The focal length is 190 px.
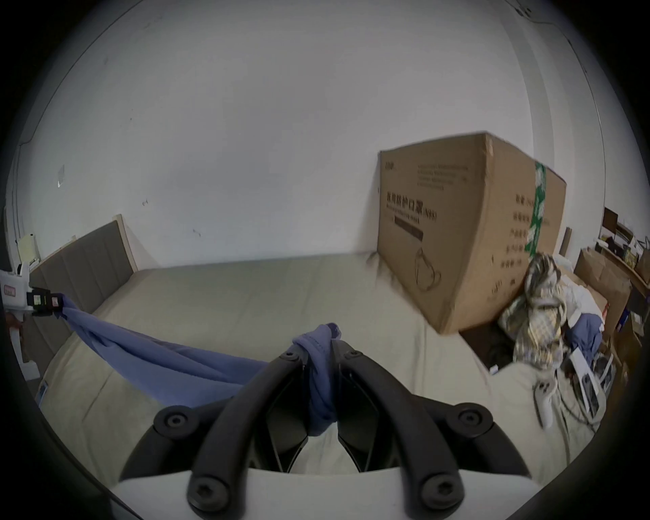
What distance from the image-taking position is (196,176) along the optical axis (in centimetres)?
72.7

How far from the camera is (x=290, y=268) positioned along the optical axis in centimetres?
80.8

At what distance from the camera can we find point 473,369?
312 millimetres

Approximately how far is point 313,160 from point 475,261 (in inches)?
28.31

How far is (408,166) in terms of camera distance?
0.549 metres

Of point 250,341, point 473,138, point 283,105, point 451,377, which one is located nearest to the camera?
point 473,138

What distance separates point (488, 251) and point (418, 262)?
0.801 ft

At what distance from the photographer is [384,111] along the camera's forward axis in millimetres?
677

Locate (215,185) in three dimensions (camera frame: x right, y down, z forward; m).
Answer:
(-0.509, -0.349, 0.761)

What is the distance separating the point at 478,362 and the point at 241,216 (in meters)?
1.028

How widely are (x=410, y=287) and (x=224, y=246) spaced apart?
86.5cm

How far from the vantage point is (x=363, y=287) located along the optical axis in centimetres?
66.3

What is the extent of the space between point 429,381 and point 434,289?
24.7 centimetres

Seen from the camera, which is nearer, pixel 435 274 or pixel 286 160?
pixel 435 274

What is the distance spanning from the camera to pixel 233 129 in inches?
25.97

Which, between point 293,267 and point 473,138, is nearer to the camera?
point 473,138

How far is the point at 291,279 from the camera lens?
726 millimetres

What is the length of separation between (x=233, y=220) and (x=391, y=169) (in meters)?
0.743

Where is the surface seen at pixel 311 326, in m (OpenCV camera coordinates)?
(-0.036, 0.177, 0.496)

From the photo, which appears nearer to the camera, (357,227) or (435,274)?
(435,274)

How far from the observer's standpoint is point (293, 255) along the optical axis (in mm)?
945

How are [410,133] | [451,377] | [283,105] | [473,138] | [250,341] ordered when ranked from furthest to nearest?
[410,133], [283,105], [250,341], [451,377], [473,138]

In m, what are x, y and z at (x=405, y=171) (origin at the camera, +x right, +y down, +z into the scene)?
(0.276, -0.307, 0.581)
